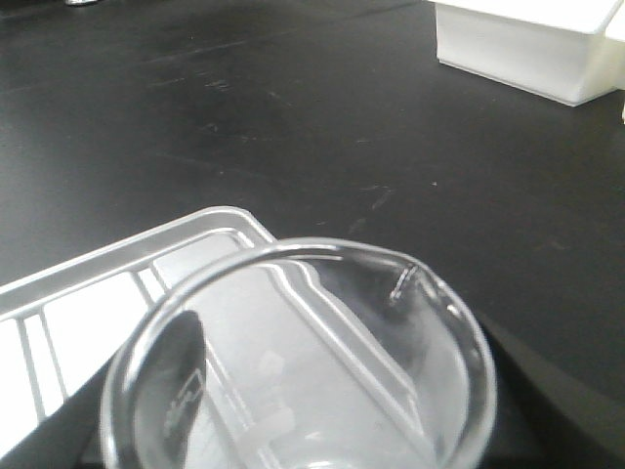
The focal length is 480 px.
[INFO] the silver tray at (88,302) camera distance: 200 mm
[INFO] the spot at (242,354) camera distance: 177 mm
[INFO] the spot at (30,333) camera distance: 186 mm
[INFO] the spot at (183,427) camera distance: 103 mm
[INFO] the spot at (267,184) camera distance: 281 mm
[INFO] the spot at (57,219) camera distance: 257 mm
